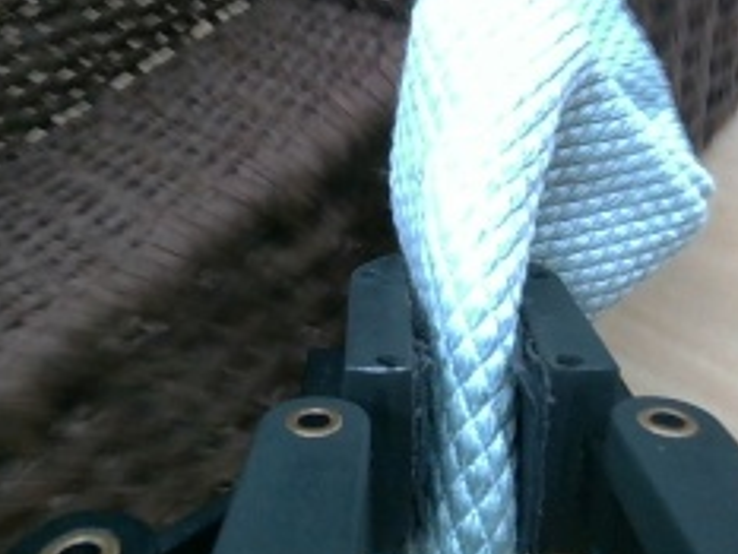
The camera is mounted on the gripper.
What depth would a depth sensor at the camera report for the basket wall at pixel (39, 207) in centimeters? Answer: 29.9
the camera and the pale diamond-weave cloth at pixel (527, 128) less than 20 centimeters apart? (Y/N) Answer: Y.
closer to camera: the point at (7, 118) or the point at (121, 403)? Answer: point at (121, 403)
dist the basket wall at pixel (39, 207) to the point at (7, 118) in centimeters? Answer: 5.6
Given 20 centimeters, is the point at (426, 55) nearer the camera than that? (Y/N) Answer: Y.
